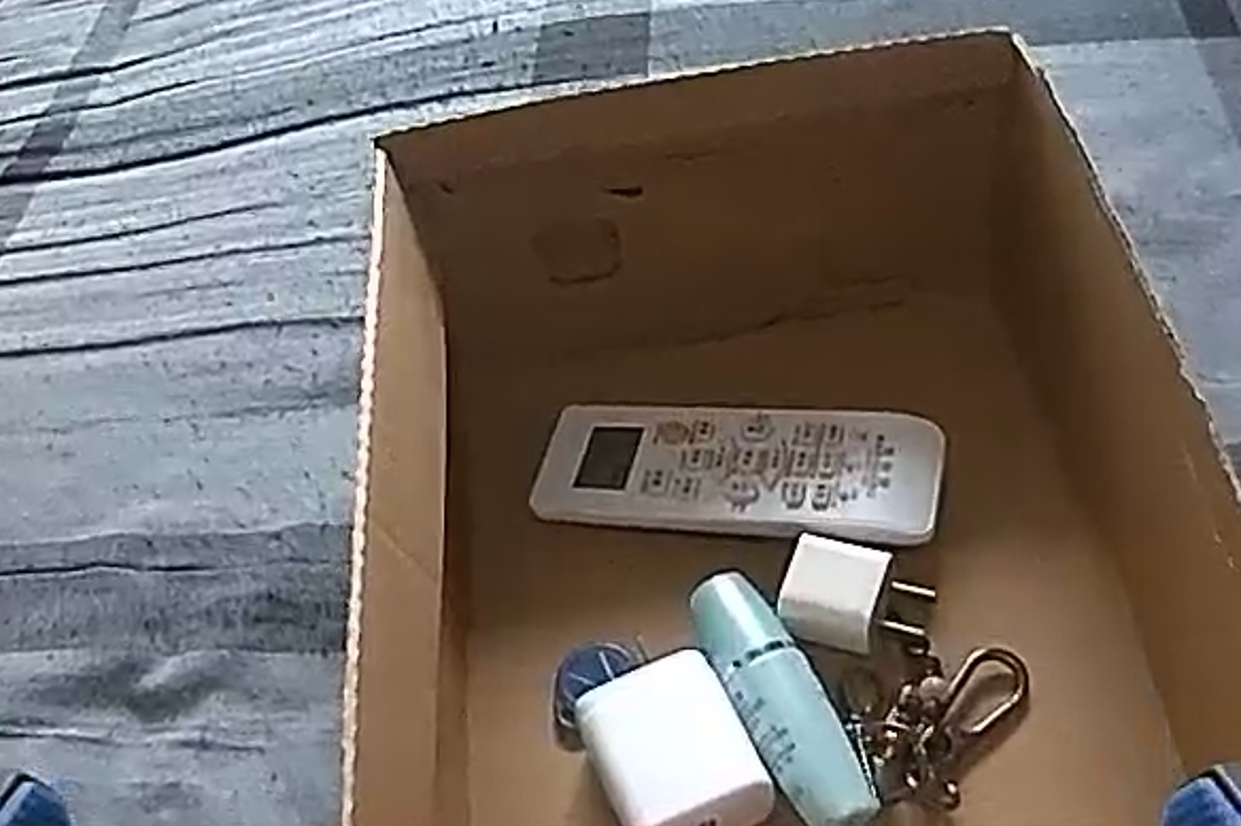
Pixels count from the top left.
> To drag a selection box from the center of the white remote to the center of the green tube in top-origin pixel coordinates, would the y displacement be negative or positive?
positive
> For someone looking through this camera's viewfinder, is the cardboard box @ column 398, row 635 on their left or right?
left
